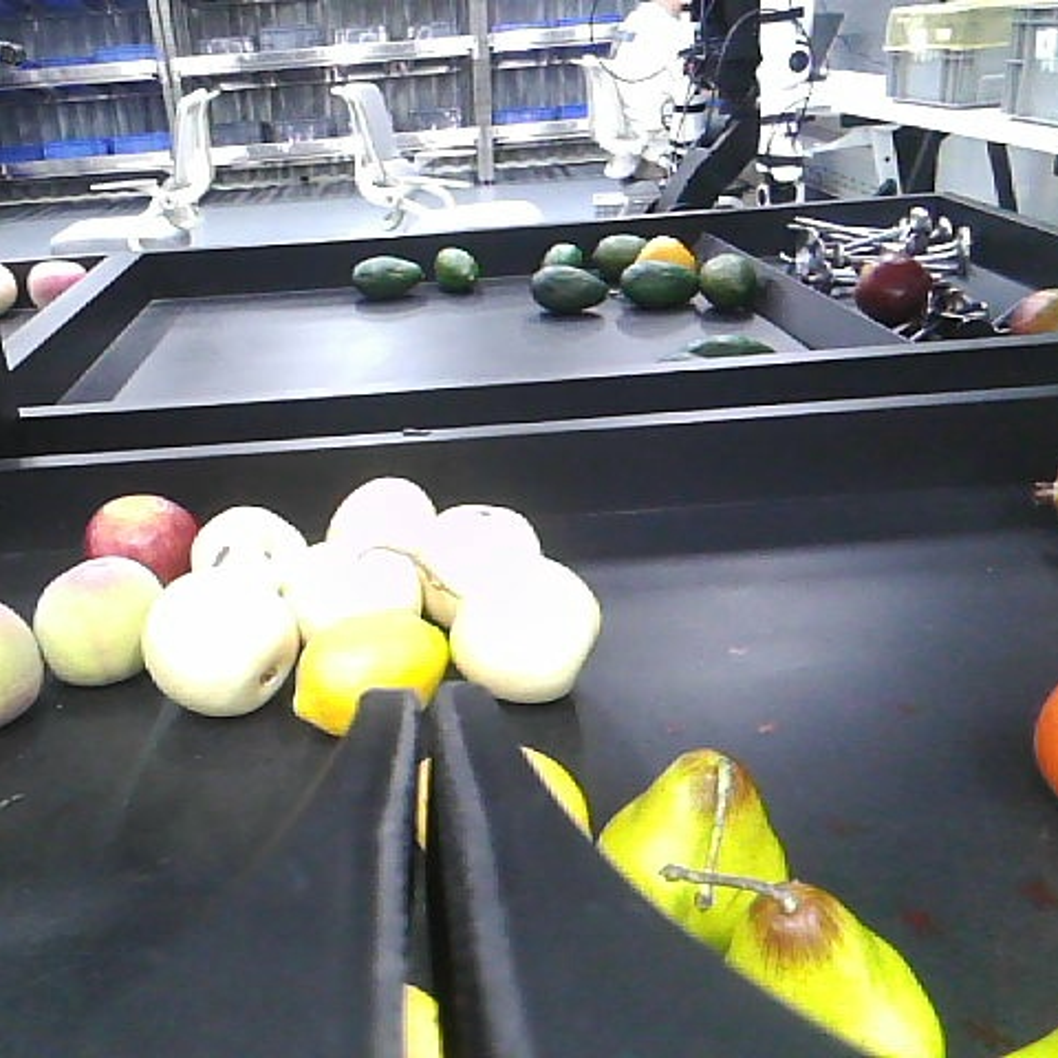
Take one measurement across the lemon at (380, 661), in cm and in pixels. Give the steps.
Actual size ≈ 8.6 cm
Edges: (297, 693), (443, 638)
Size in the image = √((443 - 297)² + (693 - 638)²) = 156 px
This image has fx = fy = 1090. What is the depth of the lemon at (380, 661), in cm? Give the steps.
Distance = focal length × actual size / size in the image = 1090 × 8.6 / 156 = 60.1 cm
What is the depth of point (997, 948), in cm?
43.5
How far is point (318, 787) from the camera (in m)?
0.093
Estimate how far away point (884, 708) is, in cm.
58.7
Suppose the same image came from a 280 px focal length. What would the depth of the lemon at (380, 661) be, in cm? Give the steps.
Distance = focal length × actual size / size in the image = 280 × 8.6 / 156 = 15.4 cm
